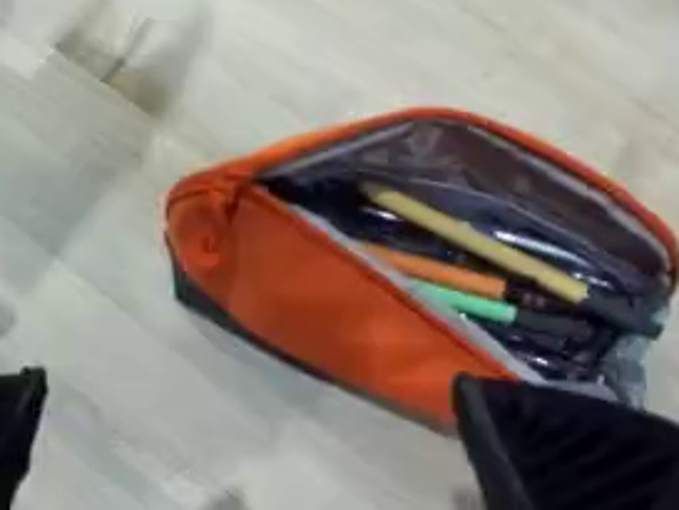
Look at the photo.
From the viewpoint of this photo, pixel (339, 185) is 17.5 inches away.
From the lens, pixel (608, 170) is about 19.0 inches away.
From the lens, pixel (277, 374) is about 17.6 inches away.
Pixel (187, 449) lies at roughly 17.2 inches from the camera.
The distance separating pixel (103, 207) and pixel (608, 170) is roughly 10.3 inches.
